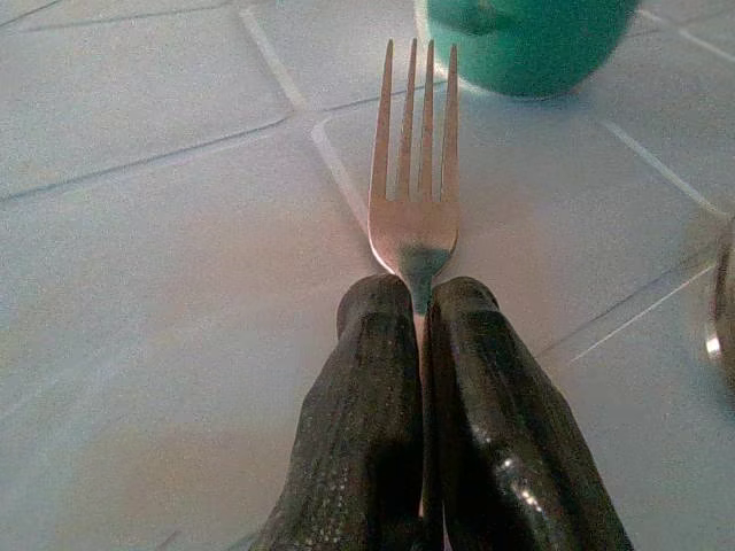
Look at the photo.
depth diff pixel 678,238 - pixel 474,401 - 7.3 centimeters
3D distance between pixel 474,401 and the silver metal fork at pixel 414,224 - 6.7 centimeters
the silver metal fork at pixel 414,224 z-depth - 12.3 centimeters
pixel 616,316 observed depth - 11.4 centimeters
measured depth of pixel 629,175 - 15.3 centimeters
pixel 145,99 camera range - 15.3 centimeters
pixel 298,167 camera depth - 13.7 centimeters
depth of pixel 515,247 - 12.2 centimeters
